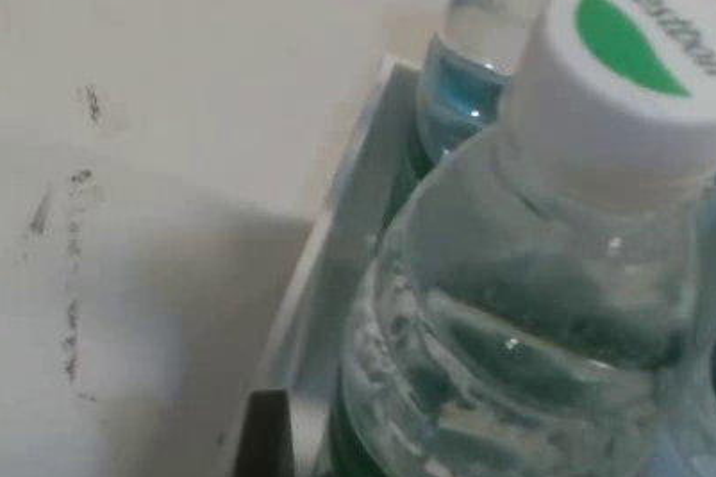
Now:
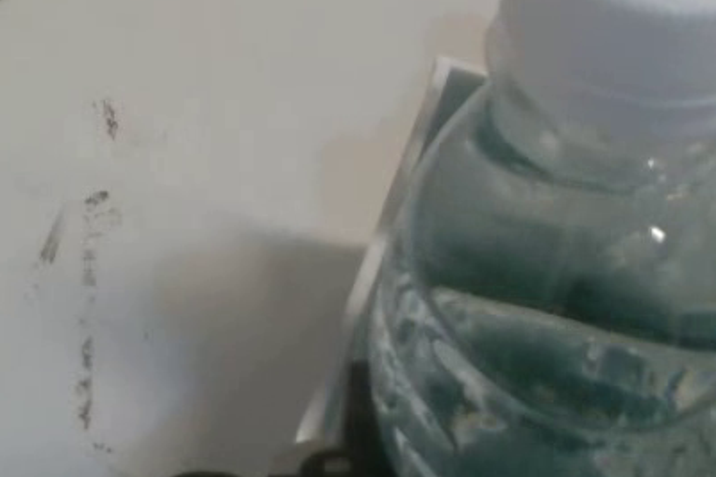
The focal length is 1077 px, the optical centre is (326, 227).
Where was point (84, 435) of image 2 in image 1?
[70, 386]
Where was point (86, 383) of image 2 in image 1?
[72, 341]
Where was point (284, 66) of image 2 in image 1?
[253, 57]
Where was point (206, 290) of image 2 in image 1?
[179, 259]
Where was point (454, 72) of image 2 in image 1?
[397, 68]
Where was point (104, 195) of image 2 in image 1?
[88, 174]
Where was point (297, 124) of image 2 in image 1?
[264, 110]
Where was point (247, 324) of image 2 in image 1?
[216, 290]
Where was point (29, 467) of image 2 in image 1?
[21, 413]
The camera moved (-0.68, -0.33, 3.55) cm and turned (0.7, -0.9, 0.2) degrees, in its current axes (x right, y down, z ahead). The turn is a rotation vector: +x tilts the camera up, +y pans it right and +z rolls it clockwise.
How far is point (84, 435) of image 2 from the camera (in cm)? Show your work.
Match in image 1: (70, 386)
Lens distortion: small
With the camera's turn undone = (70, 386) rotated by (-0.7, 0.9, -0.2) degrees = (88, 400)
Disparity in y = 400 − 435 = -35 px
Pixels from centre = 400 − 227 = 173 px
Depth = (focal length × move down − pixels from centre × move ahead) ÷ disparity = (1077 × (-0.33) − 173 × 3.55) ÷ (-35) = (-355.41 − 614.15) ÷ (-35) = -969.56 ÷ (-35) = 27.7 cm
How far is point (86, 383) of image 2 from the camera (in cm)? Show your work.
Match in image 1: (72, 341)
Lens distortion: small
With the camera's turn undone = (72, 341) rotated by (-0.7, 0.9, -0.2) degrees = (90, 355)
Disparity in y = 355 − 383 = -28 px
Pixels from centre = 355 − 227 = 128 px
Depth = (focal length × move down − pixels from centre × move ahead) ÷ disparity = (1077 × (-0.33) − 128 × 3.55) ÷ (-28) = (-355.41 − 454.4) ÷ (-28) = -809.81 ÷ (-28) = 28.9 cm
